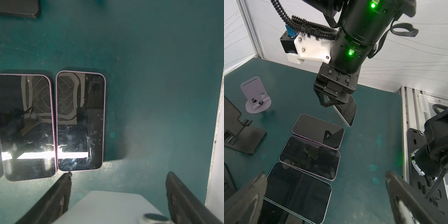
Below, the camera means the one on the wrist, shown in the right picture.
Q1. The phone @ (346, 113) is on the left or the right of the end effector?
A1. right

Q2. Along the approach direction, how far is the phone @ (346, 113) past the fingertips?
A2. about 20 cm

